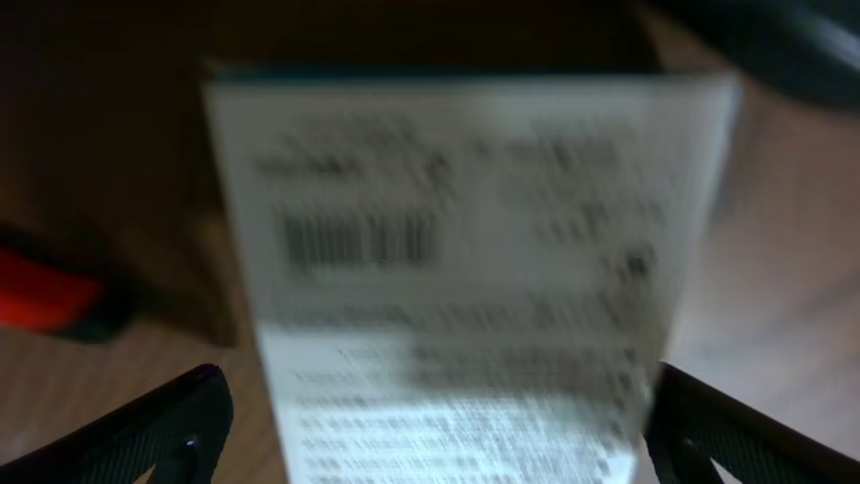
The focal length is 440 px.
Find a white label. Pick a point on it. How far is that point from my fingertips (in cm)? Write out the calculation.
Where the fingertips would meet: at (425, 400), depth ≈ 9.5 cm
White label: at (470, 214), depth ≈ 6.9 cm
Ahead = object depth − fingertip depth = 6.9 − 9.5 = -2.6 cm
Right of the fingertips ≈ 0.7 cm
Down from the fingertips ≈ -3.9 cm
Straight-line distance = √(ahead² + right² + down²) = √((-2.6)² + 0.7² + (-3.9)²) = 4.7 cm
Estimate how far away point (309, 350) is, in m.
0.08
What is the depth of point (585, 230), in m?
0.07
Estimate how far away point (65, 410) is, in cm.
11.4
